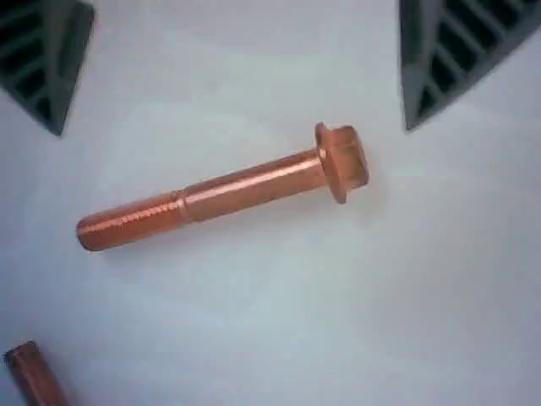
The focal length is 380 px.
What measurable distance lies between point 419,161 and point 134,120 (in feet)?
0.524

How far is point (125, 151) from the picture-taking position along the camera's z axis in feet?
0.689

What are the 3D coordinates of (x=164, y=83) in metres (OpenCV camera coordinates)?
(-0.058, -0.065, 0.209)

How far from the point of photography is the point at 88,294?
21.1cm

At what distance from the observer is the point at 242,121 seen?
8.33 inches

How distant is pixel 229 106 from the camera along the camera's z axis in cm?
21.1

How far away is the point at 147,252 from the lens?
212 mm

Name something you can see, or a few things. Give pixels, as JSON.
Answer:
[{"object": "copper bolt", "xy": [224, 187]}]

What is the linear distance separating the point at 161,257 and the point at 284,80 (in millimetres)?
119

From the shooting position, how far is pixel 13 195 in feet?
0.684

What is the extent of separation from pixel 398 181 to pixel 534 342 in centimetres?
12.4

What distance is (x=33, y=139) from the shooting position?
0.208 metres

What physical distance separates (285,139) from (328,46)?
57 mm

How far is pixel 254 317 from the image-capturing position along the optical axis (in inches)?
8.48

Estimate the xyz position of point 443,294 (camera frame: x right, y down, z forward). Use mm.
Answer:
(99, 53, 219)
